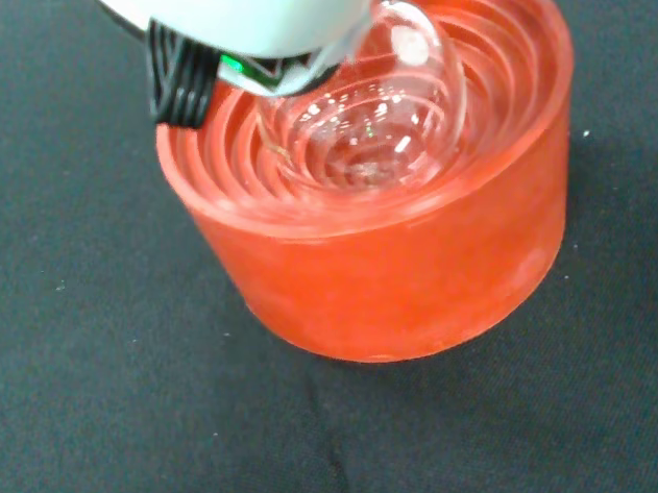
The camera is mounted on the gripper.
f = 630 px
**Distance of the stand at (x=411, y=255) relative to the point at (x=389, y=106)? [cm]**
4.2 cm

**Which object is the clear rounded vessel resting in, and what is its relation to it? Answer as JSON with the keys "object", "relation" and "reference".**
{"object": "clear rounded vessel", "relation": "in", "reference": "red-orange round holder"}

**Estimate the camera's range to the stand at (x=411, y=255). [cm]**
12.2 cm

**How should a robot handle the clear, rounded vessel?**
Grip it gently and lift it slowly, since it may be fragile.

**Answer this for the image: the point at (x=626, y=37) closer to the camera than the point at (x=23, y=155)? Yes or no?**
Yes

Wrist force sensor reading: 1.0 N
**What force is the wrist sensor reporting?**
1.0 N

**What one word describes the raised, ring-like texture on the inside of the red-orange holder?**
Ribbed

